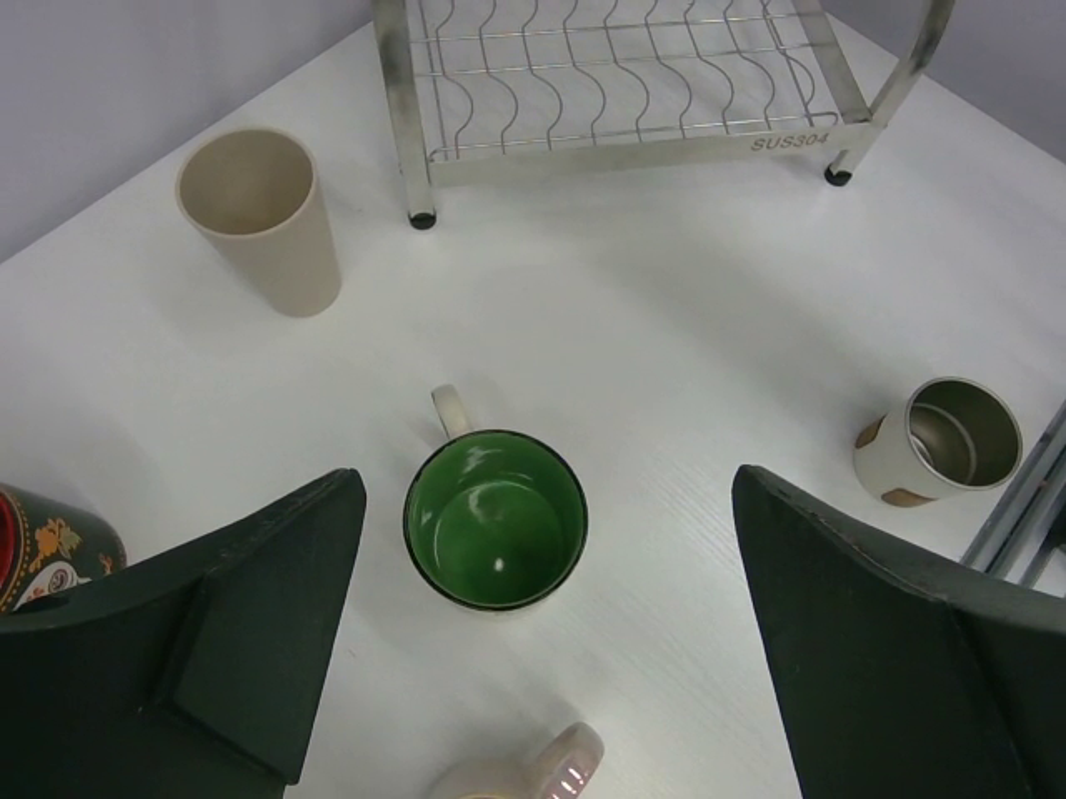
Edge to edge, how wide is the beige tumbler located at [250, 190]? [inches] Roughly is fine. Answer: Looks like 3 in.
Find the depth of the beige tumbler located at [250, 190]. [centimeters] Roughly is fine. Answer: 46 cm or so.
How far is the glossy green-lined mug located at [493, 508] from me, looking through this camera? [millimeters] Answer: Around 460 mm.
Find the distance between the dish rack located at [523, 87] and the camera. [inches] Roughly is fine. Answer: I'd say 22 in.
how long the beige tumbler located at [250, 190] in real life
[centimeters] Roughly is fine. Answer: I'd guess 13 cm.
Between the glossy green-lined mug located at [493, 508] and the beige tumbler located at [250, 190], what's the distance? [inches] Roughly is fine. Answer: About 11 in apart.
